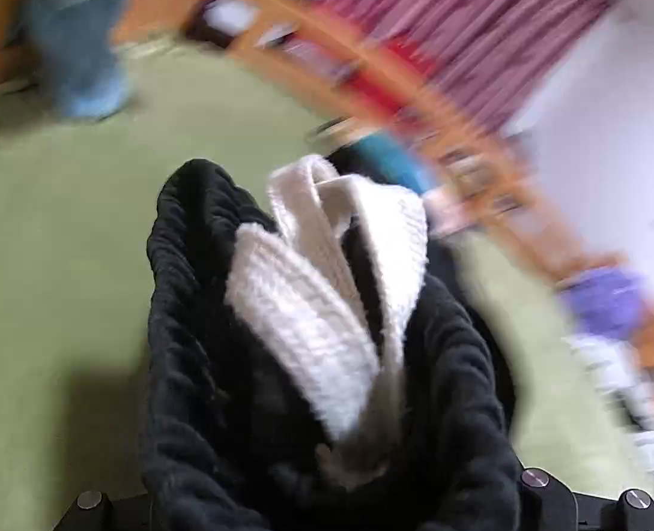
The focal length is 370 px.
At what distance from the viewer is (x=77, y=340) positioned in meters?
0.174

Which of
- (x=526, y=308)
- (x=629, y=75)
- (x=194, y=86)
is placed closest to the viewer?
(x=194, y=86)

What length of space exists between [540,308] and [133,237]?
46.91 inches

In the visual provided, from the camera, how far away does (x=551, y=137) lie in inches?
87.43

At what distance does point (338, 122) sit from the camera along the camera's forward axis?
807mm

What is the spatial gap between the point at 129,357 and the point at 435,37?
2527 mm

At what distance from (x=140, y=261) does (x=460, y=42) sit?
253.8cm

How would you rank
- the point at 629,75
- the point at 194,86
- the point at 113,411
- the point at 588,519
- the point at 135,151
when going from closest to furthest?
the point at 588,519
the point at 113,411
the point at 135,151
the point at 194,86
the point at 629,75

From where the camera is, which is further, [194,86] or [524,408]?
[194,86]

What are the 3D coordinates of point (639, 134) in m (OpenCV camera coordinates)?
(1.876, -0.909, 1.568)

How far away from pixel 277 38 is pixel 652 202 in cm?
217.8

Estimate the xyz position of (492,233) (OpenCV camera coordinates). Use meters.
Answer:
(0.628, -0.135, 1.319)

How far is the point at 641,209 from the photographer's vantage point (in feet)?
4.744

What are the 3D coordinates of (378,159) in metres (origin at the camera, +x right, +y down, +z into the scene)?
(0.098, -0.211, 0.709)

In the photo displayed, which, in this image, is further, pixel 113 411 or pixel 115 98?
pixel 115 98

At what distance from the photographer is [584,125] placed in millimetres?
1990

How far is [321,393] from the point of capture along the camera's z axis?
0.077m

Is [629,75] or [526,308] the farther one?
[629,75]

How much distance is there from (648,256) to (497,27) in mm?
1777

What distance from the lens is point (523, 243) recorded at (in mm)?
1366

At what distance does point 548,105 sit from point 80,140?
305.1 cm

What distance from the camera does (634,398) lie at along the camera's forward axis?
92.4 cm

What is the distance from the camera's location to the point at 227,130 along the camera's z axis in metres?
0.549
